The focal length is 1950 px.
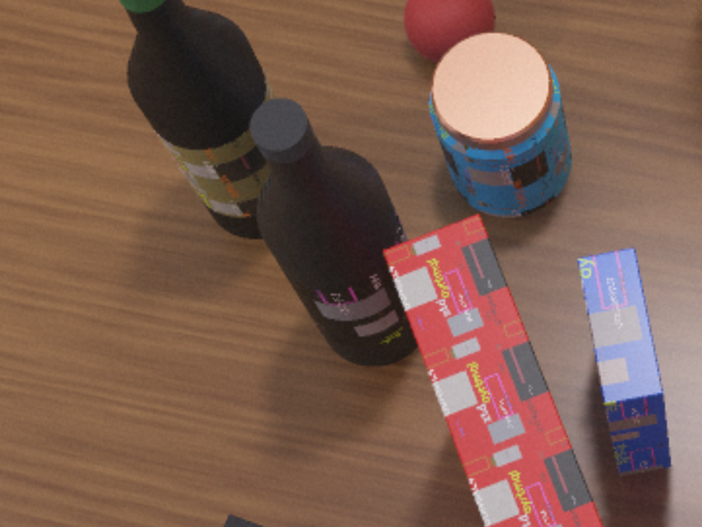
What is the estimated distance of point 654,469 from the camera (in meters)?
1.220

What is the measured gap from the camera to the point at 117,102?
1.382 m

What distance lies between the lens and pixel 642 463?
1.203m

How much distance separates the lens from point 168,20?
108.9 centimetres

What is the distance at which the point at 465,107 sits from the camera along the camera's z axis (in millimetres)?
1197

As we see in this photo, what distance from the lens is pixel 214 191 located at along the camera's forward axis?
125.2 centimetres
